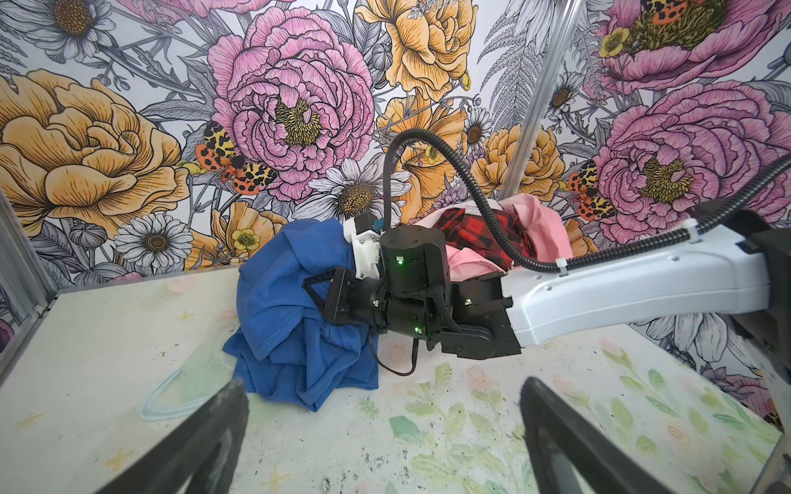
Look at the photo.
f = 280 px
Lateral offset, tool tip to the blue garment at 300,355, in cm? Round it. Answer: Left by 12 cm.
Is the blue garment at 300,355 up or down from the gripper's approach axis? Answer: Down.
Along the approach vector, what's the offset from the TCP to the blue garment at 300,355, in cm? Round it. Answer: 22 cm.
